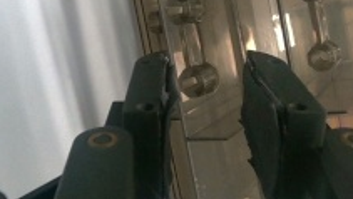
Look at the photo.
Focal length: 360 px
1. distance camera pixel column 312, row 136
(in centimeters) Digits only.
7.4
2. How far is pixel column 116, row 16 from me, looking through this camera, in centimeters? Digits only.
17.1
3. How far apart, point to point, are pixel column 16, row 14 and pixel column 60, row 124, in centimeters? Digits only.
4.6
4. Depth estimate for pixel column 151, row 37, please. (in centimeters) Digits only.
18.0
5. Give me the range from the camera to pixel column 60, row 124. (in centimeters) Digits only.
14.6
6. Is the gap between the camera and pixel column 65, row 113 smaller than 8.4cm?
No
